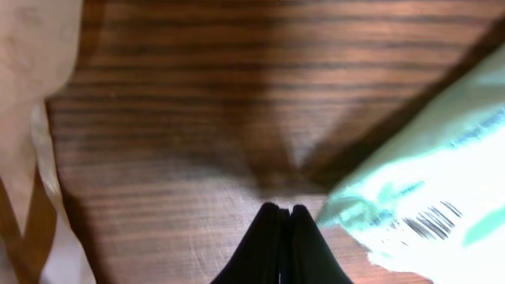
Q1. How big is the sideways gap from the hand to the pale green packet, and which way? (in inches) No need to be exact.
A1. 2 in right.

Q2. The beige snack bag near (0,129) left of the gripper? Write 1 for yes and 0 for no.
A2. 1

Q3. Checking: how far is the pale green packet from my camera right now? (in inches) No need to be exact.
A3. About 3 in.

